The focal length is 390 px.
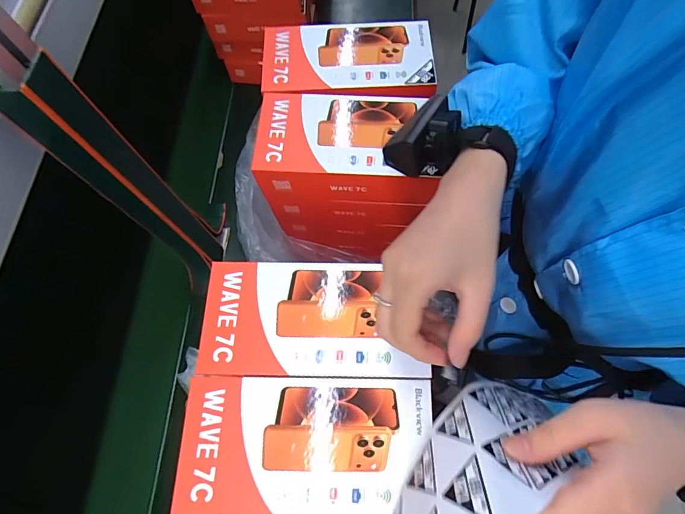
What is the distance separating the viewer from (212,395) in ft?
0.982

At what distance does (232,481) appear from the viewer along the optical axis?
0.927 ft

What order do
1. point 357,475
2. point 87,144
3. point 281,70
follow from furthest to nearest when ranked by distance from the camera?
point 281,70 > point 87,144 > point 357,475

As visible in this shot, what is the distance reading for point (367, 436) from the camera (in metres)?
0.284

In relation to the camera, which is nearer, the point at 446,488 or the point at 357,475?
the point at 446,488

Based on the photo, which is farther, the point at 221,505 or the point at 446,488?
the point at 221,505

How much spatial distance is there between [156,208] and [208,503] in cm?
34.1

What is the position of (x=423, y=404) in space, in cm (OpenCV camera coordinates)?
(6.0, 10.9, 29.0)

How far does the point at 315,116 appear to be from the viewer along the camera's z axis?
385 mm

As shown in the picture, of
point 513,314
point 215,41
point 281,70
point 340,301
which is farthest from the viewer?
point 215,41

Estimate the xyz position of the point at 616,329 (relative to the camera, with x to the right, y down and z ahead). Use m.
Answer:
(0.191, 0.050, 0.266)

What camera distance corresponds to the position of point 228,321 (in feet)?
1.044

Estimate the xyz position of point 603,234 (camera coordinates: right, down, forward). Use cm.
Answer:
(17.8, -1.5, 25.8)

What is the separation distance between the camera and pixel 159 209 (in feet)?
1.627

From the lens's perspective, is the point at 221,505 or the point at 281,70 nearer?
the point at 221,505

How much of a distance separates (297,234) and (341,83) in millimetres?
202

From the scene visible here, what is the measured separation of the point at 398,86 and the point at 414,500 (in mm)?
358

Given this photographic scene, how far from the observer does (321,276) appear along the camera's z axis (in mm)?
327

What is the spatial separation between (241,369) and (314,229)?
0.234 m

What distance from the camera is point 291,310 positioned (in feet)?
1.044

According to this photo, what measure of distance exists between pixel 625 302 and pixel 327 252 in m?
0.356

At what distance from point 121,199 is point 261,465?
0.337 m

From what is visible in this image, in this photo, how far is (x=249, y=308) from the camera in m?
0.322
